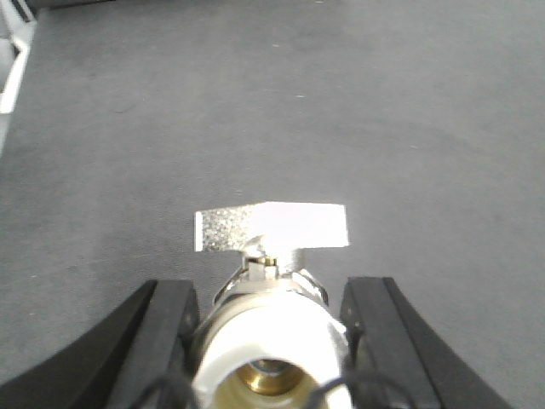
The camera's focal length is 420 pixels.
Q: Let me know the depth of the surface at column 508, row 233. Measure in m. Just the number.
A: 0.46
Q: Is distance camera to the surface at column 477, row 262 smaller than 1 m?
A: Yes.
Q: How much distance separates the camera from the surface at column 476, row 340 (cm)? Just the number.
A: 40
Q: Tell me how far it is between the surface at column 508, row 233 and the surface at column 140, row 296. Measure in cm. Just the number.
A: 47
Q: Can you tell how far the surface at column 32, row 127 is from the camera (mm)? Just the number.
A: 606
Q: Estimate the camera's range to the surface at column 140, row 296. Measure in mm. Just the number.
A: 104
